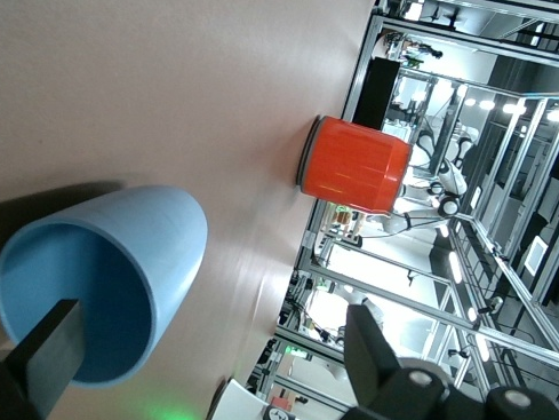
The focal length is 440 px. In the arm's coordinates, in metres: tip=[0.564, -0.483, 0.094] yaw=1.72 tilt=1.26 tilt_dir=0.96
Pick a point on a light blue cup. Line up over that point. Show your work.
Light blue cup: at (145, 250)
Where the gripper would land: (17, 244)
Gap right in the picture ≈ 0.021 m
Gap up in the picture ≈ -0.004 m
Picture right, in the arm's axes = (cos(yaw), sin(yaw)) = (cos(1.72), sin(1.72)) = (-0.149, 0.989)
Picture up, in the arm's axes = (-sin(yaw), cos(yaw)) = (-0.989, -0.149)
Move = gap right · picture right + gap up · picture up = 0.021 · (-0.149, 0.989) + (-0.004) · (-0.989, -0.149) = (0.001, 0.021) m
New position = tip + move = (0.564, -0.483) + (0.001, 0.021) = (0.565, -0.462) m
Length of the move = √(0.001² + 0.021²) = 0.021 m
Already lined up (within 0.02 m)? 0.021 ≥ 0.02, so no
